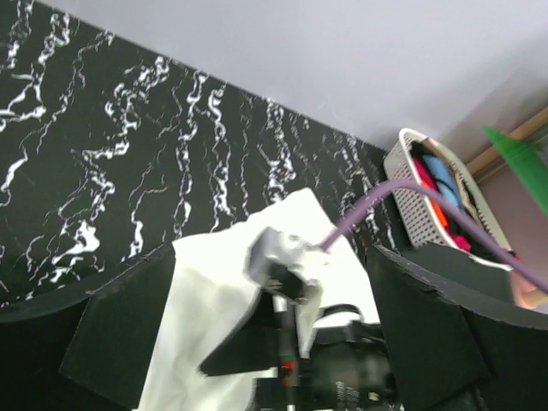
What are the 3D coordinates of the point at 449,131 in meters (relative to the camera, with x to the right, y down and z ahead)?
(0.436, -0.193, 0.827)

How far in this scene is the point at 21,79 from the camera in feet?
1.440

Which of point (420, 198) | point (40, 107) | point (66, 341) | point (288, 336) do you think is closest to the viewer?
point (66, 341)

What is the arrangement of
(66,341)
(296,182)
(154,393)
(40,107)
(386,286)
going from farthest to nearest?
(296,182) > (40,107) > (154,393) > (386,286) > (66,341)

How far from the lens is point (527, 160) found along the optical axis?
71.8cm

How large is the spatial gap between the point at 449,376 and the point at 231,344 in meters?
0.244

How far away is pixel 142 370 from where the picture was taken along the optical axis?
4.57 inches

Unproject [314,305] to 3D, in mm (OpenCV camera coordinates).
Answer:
(24, 60, 206)

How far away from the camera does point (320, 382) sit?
0.213 m

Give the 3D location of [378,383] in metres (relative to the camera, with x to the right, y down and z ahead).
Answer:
(0.068, 0.115, 0.218)

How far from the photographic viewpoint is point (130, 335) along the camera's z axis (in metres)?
0.105

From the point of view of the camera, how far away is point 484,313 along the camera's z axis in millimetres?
72

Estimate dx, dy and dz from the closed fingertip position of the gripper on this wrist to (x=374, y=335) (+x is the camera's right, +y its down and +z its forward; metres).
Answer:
(0.073, 0.072, 0.089)

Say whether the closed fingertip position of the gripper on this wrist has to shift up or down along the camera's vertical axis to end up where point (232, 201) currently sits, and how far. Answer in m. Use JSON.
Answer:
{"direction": "up", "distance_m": 0.030}

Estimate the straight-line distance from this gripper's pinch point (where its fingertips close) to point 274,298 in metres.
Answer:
0.143

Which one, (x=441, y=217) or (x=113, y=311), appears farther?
(x=441, y=217)

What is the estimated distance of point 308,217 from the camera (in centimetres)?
56.9

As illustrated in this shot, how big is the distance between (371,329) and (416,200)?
482 mm

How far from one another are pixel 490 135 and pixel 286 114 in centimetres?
44.9

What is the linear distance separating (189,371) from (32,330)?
322mm

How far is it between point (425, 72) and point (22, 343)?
782 millimetres

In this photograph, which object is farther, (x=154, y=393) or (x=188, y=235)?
(x=188, y=235)

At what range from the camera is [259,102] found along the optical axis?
2.283ft

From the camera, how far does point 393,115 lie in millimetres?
776

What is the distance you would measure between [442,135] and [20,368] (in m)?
0.935

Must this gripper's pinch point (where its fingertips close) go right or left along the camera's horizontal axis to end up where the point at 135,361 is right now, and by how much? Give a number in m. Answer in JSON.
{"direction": "left", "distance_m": 0.044}

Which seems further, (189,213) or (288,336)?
(189,213)
